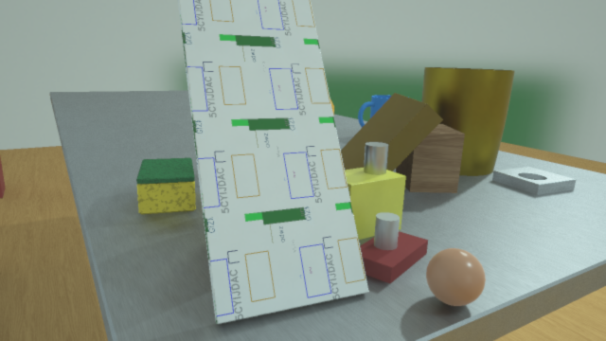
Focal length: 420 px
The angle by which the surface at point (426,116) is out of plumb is 0°.
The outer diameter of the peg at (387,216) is 0.8 inches.
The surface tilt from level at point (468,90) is 89°.
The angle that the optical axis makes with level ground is 15°.
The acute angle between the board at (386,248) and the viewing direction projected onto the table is 38°.
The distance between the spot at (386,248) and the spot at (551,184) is 13.8 inches.
